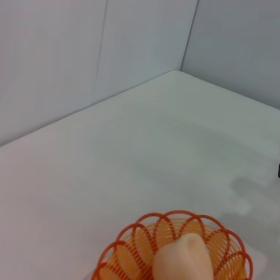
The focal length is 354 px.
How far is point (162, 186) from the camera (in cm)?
49.8
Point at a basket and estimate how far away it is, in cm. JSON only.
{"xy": [126, 251], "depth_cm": 33.2}
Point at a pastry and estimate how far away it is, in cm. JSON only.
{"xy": [182, 259], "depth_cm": 30.2}
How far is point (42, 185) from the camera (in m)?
0.439
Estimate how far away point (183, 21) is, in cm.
84.8
